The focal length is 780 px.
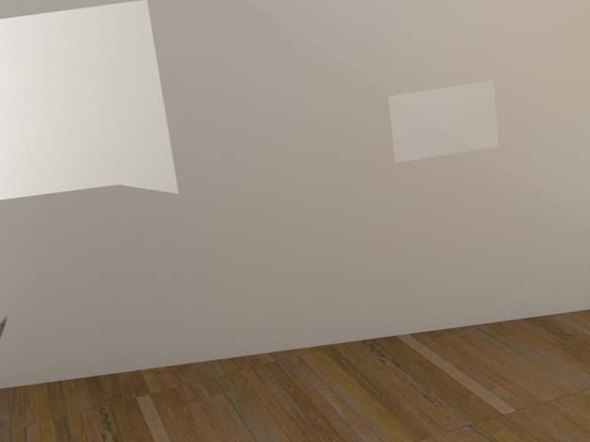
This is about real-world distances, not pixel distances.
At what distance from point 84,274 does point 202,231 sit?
567 mm

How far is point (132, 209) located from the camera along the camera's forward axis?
135 inches

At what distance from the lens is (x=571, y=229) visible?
3.68 metres

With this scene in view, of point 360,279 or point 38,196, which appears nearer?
point 38,196

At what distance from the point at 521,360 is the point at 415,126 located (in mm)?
1084

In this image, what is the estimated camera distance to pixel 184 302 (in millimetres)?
3560

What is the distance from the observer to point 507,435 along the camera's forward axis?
112 inches

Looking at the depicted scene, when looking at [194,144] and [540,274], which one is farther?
[540,274]

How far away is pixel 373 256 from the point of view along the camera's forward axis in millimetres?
3604

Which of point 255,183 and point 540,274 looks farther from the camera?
point 540,274

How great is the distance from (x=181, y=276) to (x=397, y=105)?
1.22m

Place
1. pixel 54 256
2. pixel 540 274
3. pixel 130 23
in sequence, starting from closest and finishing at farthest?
pixel 130 23 → pixel 54 256 → pixel 540 274

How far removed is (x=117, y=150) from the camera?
335cm

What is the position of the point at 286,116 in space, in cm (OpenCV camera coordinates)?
(-4, -46, 339)

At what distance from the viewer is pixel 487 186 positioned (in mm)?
3579

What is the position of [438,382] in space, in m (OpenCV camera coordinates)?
(0.58, 0.65, 3.26)

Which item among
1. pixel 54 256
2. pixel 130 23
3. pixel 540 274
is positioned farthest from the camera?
pixel 540 274

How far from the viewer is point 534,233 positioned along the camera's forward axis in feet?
12.0

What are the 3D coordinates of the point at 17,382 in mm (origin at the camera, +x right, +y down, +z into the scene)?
(-1282, 746, 3571)

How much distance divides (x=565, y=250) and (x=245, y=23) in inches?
70.6

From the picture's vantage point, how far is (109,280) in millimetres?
3494

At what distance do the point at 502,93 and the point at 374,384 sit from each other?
4.50 ft

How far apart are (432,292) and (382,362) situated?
0.43 metres
